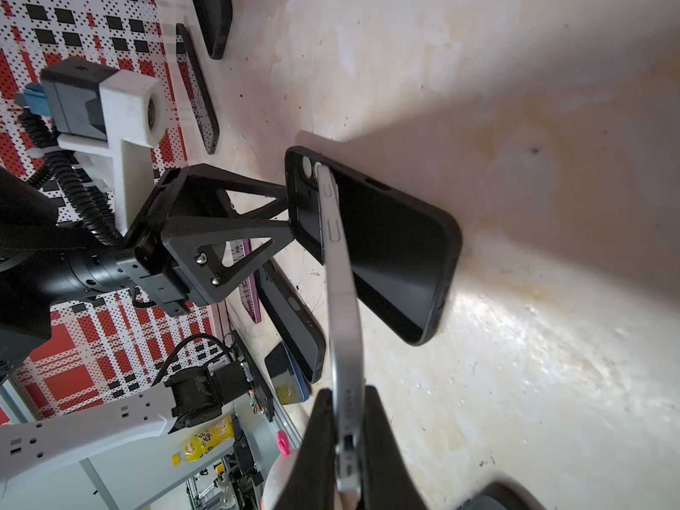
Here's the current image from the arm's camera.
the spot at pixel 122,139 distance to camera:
0.162 meters
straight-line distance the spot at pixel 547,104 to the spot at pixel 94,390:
1.004 meters
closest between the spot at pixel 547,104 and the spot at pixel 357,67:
the spot at pixel 547,104
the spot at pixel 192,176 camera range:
0.224 meters
